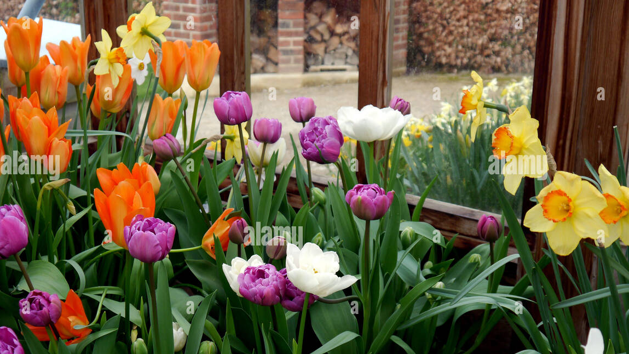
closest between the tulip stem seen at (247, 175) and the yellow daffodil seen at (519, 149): The yellow daffodil
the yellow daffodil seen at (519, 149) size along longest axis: 8.7 centimeters
